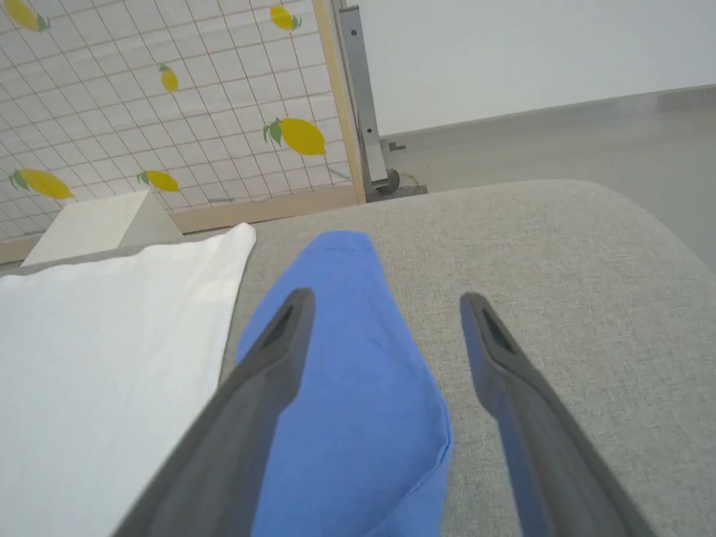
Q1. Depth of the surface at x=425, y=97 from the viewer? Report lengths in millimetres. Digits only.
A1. 894

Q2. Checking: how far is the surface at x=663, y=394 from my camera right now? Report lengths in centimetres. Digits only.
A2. 19.2

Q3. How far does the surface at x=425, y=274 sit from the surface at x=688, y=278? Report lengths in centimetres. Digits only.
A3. 18.5

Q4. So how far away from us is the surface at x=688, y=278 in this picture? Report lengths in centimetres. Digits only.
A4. 24.5

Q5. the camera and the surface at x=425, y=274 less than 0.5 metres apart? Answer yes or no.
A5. yes

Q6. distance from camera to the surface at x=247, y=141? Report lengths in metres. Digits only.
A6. 0.779

